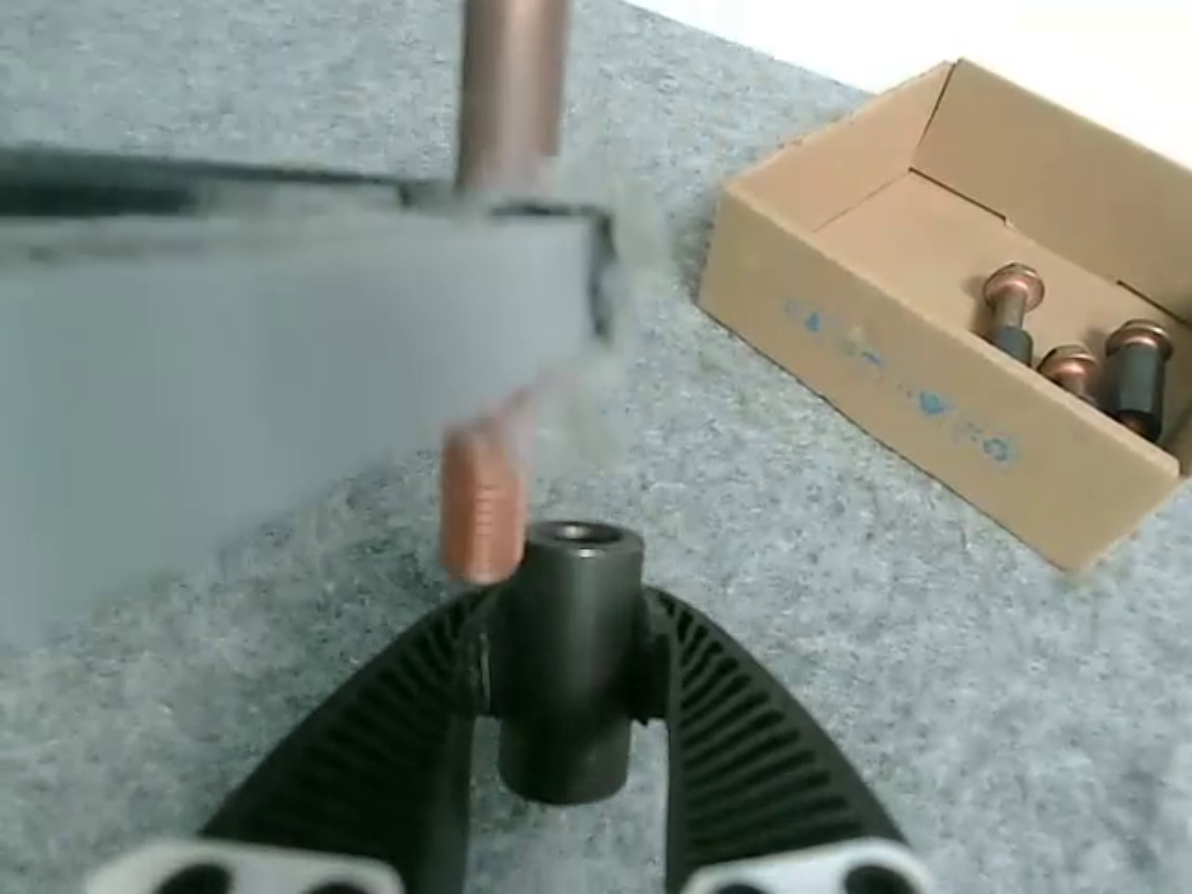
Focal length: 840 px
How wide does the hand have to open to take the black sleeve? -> Around 23 millimeters across.
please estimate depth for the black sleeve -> Close to 113 millimeters.
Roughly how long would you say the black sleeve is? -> Somewhere around 38 millimeters.
